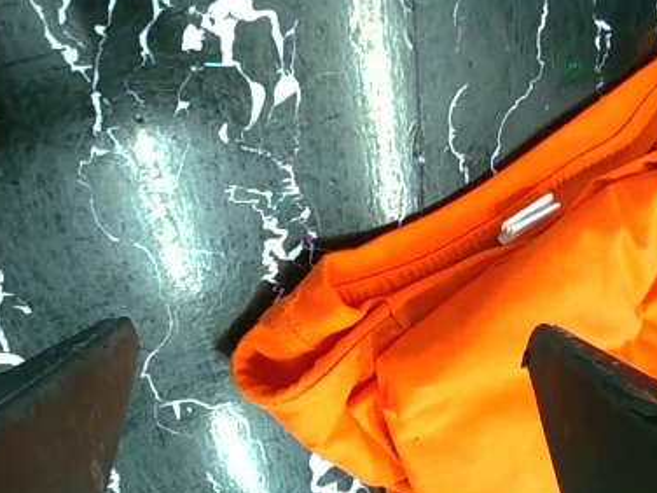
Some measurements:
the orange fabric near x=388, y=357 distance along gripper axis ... 47 millimetres
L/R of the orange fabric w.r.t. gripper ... right
